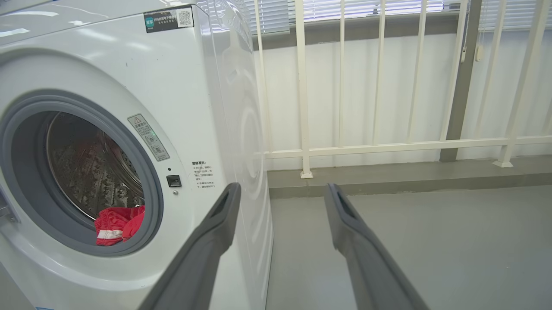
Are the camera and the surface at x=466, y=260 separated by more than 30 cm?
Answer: Yes
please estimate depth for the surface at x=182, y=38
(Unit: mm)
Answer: 274 mm.
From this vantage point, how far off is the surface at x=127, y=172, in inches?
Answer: 31.6 in, roughly.
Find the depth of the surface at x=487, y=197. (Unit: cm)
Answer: Depth: 105.5 cm.
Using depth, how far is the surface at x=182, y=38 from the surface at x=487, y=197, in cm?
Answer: Just about 149.9 cm.
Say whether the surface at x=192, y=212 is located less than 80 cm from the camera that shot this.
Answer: Yes
